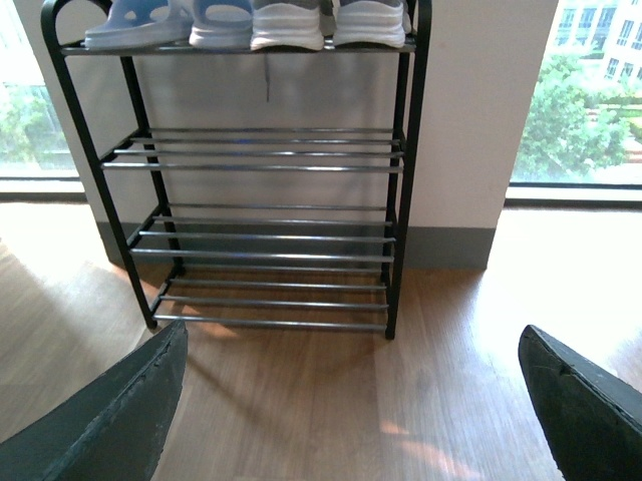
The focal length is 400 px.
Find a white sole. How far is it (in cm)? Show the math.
Location: (282, 24)
Endpoints: (253, 27), (319, 27)
Size in pixels = 319 - 253 = 66 px
True size ≈ 7.9 cm
Distance from the camera = focal length × true size / size in pixels = 400 × 7.9 / 66 = 47.9 cm
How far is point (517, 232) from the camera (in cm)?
109.4
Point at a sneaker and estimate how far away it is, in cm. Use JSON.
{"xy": [136, 22], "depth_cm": 53.4}
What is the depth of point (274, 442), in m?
0.614
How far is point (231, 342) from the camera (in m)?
0.783
